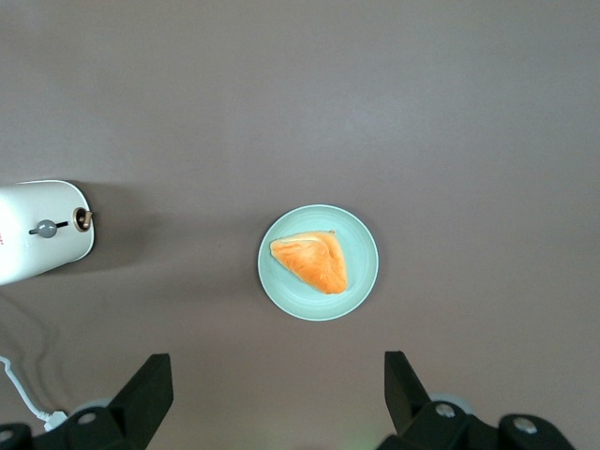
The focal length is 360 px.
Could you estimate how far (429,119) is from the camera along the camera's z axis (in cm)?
58.2

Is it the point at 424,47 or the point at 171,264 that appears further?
the point at 171,264

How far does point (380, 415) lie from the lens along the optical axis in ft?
2.20

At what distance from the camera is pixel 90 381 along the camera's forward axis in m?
0.66

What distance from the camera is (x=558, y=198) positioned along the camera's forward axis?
1.985ft

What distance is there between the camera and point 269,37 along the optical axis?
55.9cm

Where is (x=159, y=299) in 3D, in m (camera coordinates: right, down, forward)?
(-0.253, 0.129, 0.630)

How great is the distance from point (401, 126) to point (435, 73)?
96mm

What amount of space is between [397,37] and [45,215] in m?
0.58

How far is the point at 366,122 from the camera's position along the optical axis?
58.2cm

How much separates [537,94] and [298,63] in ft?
1.27

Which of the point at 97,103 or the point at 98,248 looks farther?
the point at 98,248

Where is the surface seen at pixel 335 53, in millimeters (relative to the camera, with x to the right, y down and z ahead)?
(49, -270, 564)

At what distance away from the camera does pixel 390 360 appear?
137mm

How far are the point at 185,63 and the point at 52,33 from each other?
20.8 centimetres

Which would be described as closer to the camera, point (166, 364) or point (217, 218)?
point (166, 364)

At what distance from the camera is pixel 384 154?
1.938ft
